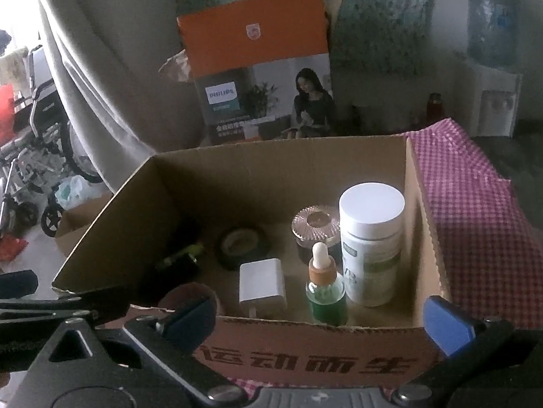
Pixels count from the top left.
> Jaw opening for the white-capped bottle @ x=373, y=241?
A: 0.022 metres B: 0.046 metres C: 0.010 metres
B: 0.046 metres
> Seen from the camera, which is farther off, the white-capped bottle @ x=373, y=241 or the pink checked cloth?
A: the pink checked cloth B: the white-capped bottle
A: the pink checked cloth
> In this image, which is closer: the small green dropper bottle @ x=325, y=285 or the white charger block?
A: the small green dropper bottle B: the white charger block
A: the small green dropper bottle
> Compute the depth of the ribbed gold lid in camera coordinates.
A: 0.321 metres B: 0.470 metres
A: 0.321 metres
